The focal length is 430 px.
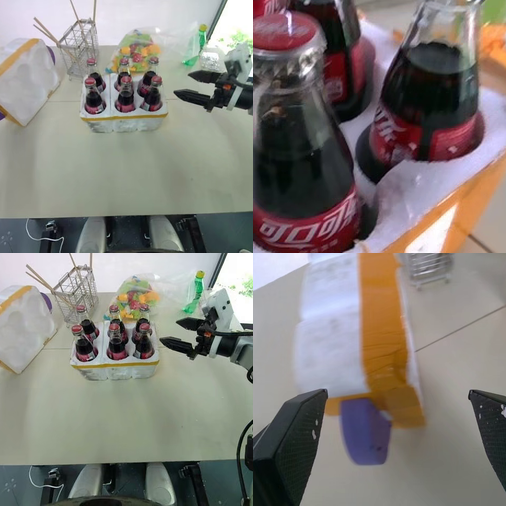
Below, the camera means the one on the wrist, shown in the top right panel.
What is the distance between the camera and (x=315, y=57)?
0.143 meters

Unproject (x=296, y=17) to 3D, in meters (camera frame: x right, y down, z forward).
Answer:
(-0.029, -0.039, 0.151)

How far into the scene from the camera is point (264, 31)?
143 millimetres

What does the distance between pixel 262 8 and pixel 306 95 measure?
0.184 m

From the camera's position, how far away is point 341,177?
6.64 inches

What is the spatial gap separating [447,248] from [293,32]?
161 mm

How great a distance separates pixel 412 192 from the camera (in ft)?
0.644

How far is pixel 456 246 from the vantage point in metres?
0.267

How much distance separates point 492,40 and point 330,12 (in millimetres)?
212

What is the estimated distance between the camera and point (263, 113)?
0.492 feet

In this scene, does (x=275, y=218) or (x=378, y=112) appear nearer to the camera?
(x=275, y=218)

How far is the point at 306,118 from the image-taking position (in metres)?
0.152

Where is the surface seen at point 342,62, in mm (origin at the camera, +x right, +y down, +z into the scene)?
(-22, -37, 251)

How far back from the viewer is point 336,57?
0.249m

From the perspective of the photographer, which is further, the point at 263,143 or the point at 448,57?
the point at 448,57

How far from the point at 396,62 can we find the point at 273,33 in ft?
0.273

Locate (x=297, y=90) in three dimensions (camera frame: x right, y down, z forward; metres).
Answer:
(-0.028, -0.012, 0.146)

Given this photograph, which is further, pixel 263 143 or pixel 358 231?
pixel 358 231

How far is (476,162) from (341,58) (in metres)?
0.095

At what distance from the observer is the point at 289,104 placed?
148mm

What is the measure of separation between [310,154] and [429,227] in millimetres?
75
